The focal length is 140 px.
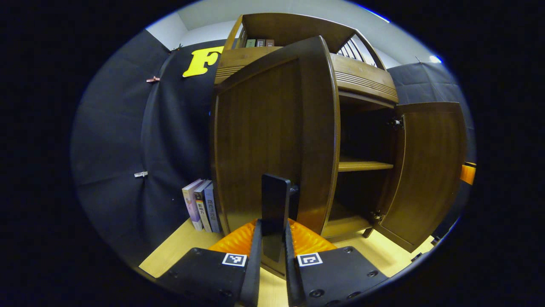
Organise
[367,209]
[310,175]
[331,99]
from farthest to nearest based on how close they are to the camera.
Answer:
[367,209]
[310,175]
[331,99]

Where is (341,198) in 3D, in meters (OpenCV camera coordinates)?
(0.389, 0.265, 0.648)

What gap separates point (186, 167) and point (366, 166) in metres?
0.892

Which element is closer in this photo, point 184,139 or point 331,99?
point 331,99

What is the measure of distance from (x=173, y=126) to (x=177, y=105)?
15.5cm

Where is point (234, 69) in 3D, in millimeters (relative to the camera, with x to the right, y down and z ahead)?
(-93, -250, 270)

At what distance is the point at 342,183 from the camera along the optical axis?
69.0 centimetres

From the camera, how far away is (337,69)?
26.5 centimetres

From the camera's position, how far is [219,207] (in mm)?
333

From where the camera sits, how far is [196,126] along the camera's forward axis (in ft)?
2.261

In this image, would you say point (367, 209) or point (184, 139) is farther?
point (184, 139)

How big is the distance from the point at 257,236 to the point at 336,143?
114 mm

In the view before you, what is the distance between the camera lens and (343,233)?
14.66 inches

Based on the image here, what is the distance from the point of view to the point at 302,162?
14.1 cm

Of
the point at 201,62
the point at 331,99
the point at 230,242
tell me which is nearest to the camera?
the point at 230,242

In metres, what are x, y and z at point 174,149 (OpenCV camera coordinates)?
(-0.598, -0.045, 0.688)

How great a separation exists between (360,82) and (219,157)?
43.9 cm

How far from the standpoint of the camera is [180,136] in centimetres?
68.3

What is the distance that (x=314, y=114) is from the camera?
4.84 inches

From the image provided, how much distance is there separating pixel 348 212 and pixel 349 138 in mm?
414

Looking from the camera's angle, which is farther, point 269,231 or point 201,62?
point 201,62

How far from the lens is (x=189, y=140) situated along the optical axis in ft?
2.285

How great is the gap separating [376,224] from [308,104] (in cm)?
56.1
